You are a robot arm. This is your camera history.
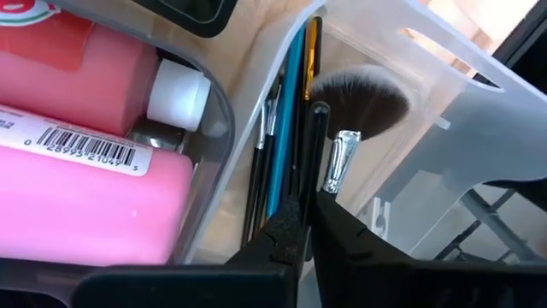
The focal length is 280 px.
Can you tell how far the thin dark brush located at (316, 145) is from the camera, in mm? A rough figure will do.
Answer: 88
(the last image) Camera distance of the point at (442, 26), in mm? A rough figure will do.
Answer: 79
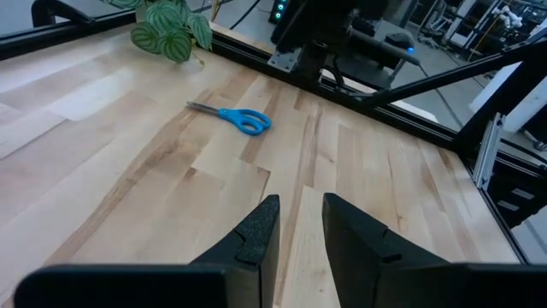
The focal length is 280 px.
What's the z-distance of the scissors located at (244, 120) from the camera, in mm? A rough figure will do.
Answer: 401
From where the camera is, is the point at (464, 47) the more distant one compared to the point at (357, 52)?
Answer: yes
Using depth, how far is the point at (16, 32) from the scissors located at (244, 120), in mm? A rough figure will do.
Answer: 321
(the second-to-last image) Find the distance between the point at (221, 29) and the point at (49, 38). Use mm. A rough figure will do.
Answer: 54
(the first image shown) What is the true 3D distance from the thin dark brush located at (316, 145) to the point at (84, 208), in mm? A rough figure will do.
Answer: 77
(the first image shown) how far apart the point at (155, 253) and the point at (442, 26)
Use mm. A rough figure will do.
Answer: 118
